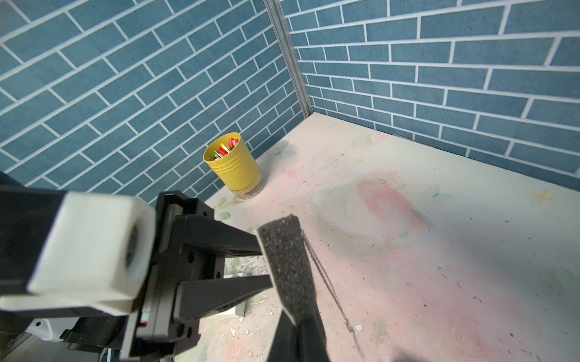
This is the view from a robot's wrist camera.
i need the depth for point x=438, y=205 Roughly 41.0 cm.
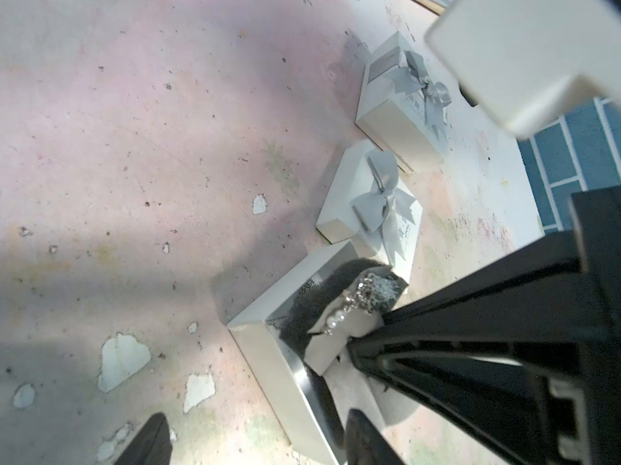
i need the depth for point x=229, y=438 Roughly 13.1 cm.
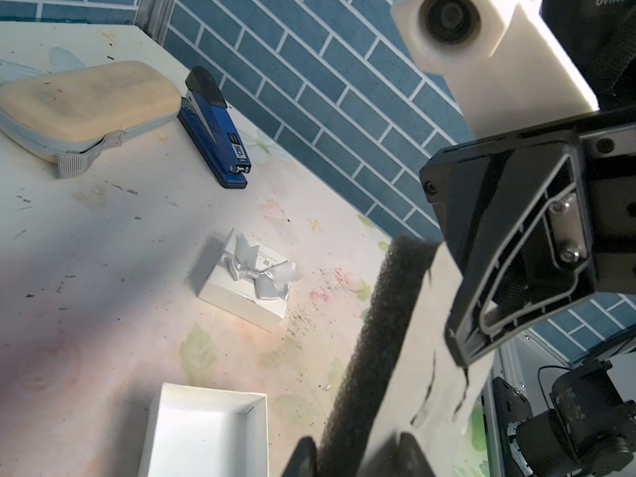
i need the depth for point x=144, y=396 Roughly 24.9 cm.
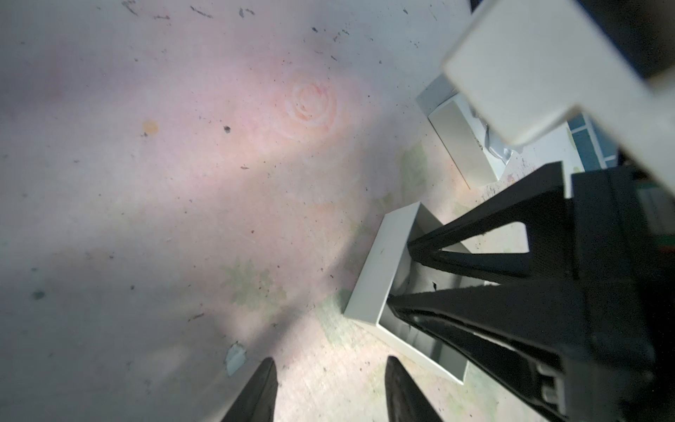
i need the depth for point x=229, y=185 Roughly 11.5 cm.
